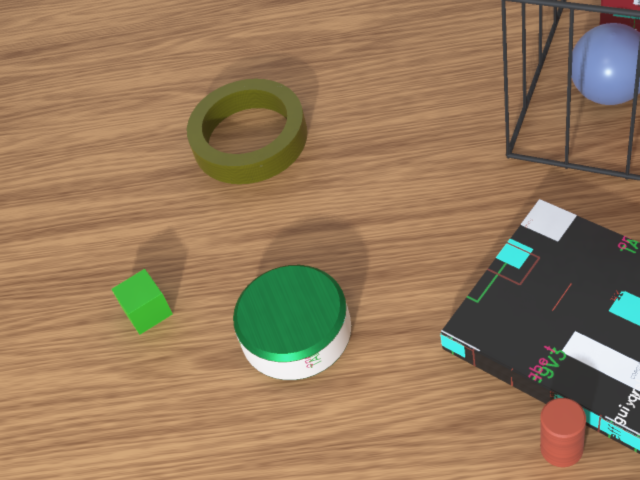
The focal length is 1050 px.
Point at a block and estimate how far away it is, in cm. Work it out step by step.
Pixel: (142, 301)
Edge pixels: (128, 278), (156, 324)
Apparent size = √((156 − 128)² + (324 − 278)²) = 54 px
Real size ≈ 4.2 cm
Distance from the camera = focal length × real size ÷ apparent size = 1050 × 4.2 ÷ 54 = 81.7 cm
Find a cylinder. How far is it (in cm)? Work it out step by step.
Pixel: (562, 432)
Edge pixels: (540, 432), (584, 432)
Apparent size = 584 − 540 = 44 px
Real size ≈ 2.8 cm
Distance from the camera = focal length × real size ÷ apparent size = 1050 × 2.8 ÷ 44 = 66.8 cm
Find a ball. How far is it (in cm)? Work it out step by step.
Pixel: (606, 63)
Edge pixels: (600, 103), (608, 23)
Apparent size = √((608 − 600)² + (103 − 23)²) = 80 px
Real size ≈ 6.4 cm
Distance from the camera = focal length × real size ÷ apparent size = 1050 × 6.4 ÷ 80 = 84.0 cm
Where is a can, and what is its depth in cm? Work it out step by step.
Pixel: (292, 322)
Edge pixels: (274, 268), (310, 376)
Apparent size = √((310 − 274)² + (376 − 268)²) = 114 px
Real size ≈ 8.8 cm
Distance from the camera = focal length × real size ÷ apparent size = 1050 × 8.8 ÷ 114 = 81.1 cm
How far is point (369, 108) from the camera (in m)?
0.928
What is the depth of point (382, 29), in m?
0.986
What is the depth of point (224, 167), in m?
0.884
